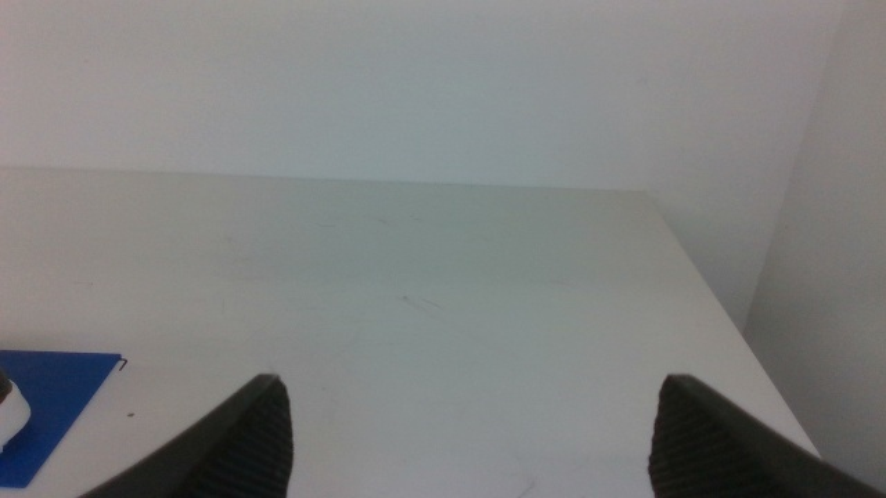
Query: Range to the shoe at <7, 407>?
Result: 31.4 centimeters.
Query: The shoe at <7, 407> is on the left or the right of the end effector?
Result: Left.
